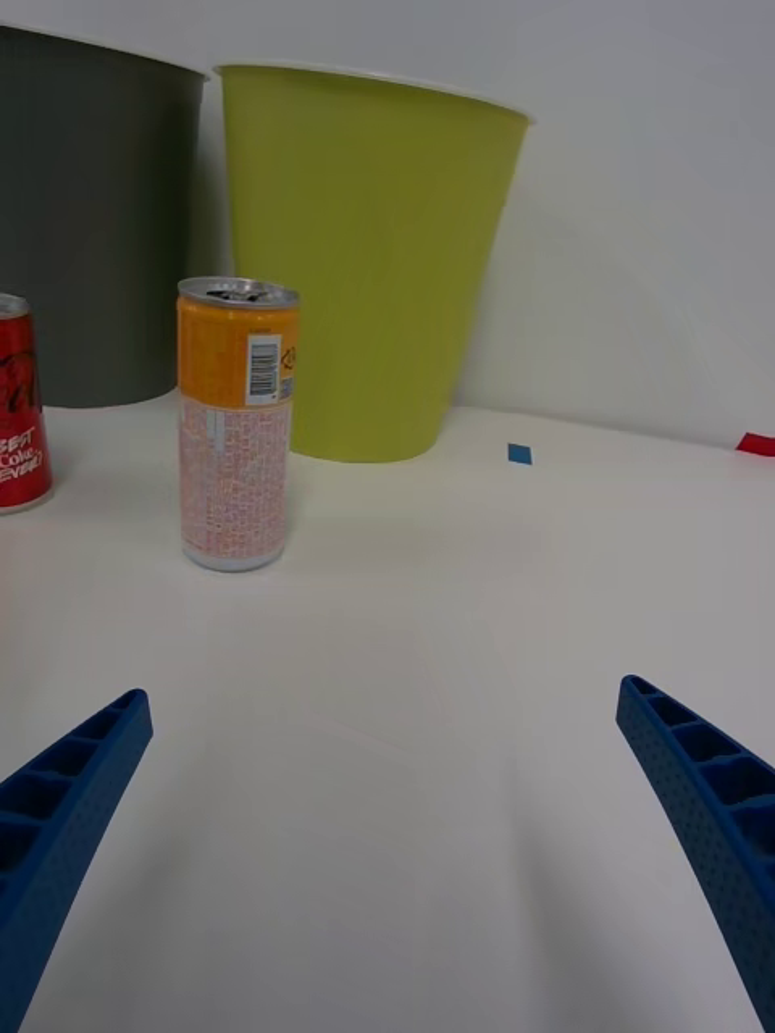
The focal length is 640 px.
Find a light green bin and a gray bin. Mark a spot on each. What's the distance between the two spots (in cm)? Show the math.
Light green bin: at (364, 260), depth ≈ 37.9 cm
Gray bin: at (89, 228), depth ≈ 41.0 cm
Offset across the image ≈ 18.4 cm
Depth offset = 41.0 - 37.9 = 3.1 cm
Total distance = √(offset across the image² + depth offset²) = √(18.4² + 3.1²) = 18.7 cm
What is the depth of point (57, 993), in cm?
15.6
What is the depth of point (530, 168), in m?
0.515
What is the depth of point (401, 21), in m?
0.479
